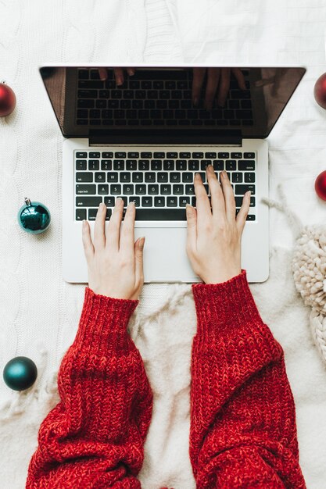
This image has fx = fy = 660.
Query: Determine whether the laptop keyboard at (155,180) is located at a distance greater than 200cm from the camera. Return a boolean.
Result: false
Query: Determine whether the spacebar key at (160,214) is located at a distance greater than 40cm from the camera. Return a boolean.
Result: true
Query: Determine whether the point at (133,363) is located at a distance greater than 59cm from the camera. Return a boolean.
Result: true
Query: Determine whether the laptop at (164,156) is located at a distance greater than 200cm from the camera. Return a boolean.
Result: false
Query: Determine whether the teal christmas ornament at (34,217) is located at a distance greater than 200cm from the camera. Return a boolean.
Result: false
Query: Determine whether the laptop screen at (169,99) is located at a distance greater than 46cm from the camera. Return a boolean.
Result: true
